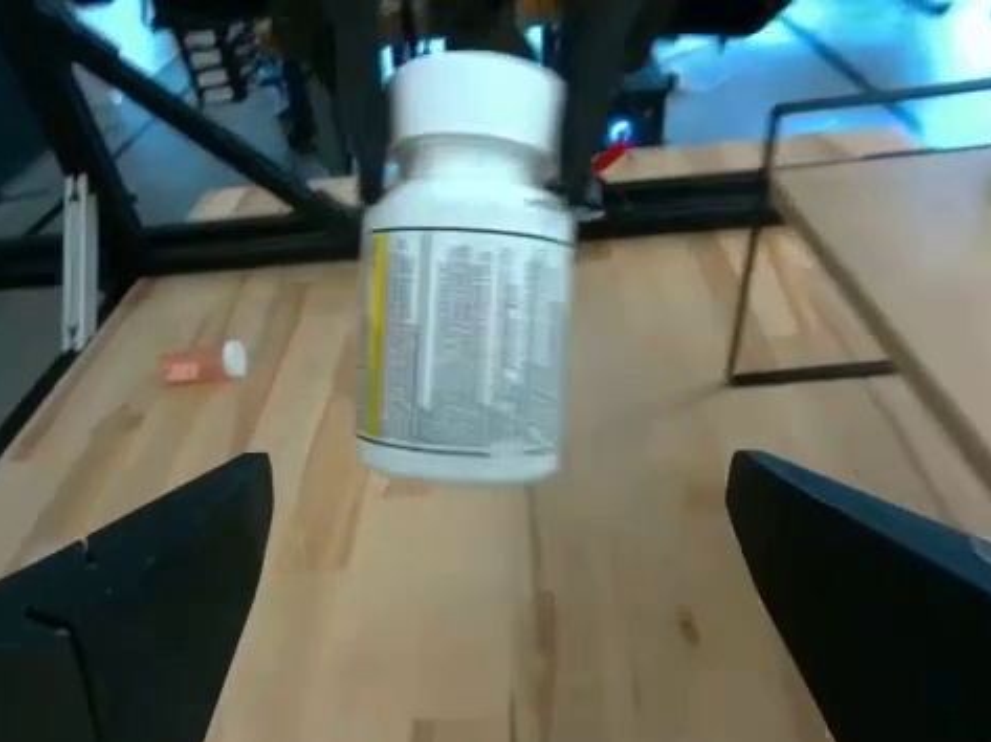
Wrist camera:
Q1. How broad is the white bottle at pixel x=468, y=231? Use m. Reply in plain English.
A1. 0.047 m

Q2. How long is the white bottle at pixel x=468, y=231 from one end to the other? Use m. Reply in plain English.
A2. Around 0.091 m, longest side.

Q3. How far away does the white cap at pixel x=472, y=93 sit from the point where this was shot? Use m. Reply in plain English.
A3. I'd estimate 0.143 m.

